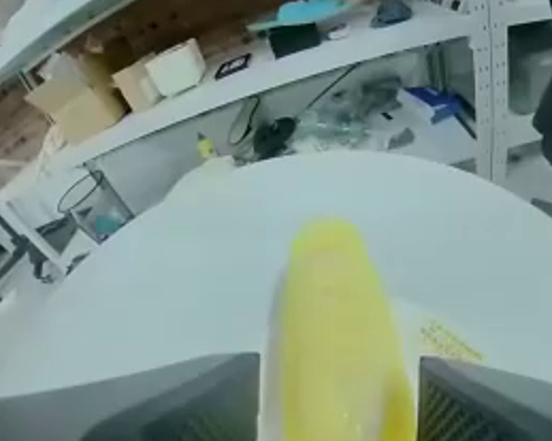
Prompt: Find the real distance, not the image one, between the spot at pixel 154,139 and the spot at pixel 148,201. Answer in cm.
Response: 36.4 centimetres

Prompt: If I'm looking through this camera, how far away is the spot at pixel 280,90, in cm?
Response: 138.0 centimetres

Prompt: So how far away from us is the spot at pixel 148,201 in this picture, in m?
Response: 1.473 metres

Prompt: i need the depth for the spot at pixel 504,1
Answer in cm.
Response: 58.4 centimetres

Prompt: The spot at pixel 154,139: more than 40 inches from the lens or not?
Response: yes

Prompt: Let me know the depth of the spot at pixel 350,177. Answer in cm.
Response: 27.5 centimetres

